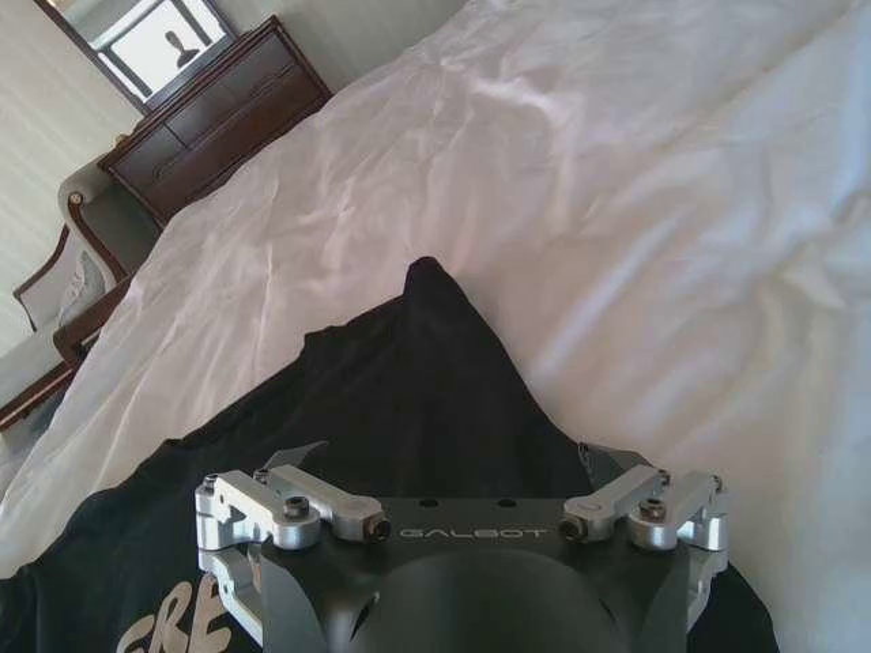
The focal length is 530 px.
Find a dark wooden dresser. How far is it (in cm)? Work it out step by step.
Position in the image: (261, 87)
Edges: (129, 189), (302, 55)
Size in the image = √((302 − 129)² + (189 − 55)²) = 219 px
Actual size ≈ 106.2 cm
Depth = focal length × actual size ÷ size in the image = 530 × 106.2 ÷ 219 = 257.0 cm
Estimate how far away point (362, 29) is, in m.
2.828
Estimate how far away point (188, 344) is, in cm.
63.3
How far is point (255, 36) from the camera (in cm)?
237.5
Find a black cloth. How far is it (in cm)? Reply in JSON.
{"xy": [418, 404], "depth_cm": 33.1}
